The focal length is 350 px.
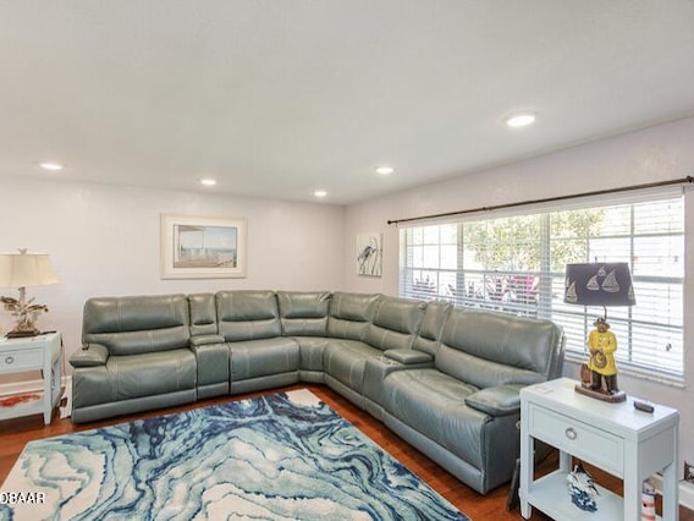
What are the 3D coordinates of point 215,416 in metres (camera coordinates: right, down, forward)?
(-1.17, 1.39, 3.13)

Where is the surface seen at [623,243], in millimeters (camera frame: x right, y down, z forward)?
(1886, -112, 2460)

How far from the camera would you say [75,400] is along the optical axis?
2.91 m

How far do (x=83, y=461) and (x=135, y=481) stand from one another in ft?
1.69

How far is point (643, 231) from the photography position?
7.77 feet

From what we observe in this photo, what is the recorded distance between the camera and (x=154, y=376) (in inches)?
127

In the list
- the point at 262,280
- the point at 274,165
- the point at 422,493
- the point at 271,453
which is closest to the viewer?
the point at 422,493

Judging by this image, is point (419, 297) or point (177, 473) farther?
point (419, 297)

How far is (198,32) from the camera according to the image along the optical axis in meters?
1.31

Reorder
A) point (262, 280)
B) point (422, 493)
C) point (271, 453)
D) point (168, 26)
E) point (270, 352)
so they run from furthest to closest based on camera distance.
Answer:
point (262, 280), point (270, 352), point (271, 453), point (422, 493), point (168, 26)

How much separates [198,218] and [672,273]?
14.9ft

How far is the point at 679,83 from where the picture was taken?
173 cm

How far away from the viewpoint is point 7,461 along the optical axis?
94.3 inches

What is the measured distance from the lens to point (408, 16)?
123 cm

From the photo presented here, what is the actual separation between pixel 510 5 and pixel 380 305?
326 cm

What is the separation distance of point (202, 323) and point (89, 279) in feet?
4.44

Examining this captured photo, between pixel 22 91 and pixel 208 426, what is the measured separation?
259 centimetres

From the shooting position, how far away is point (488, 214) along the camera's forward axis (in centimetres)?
332

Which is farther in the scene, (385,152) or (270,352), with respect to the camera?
(270,352)

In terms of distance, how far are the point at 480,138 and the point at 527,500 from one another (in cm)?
224

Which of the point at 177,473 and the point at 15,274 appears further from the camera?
the point at 15,274

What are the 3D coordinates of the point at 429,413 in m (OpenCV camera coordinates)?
(0.55, 1.04, 2.41)

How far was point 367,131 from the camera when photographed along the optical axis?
2361 millimetres
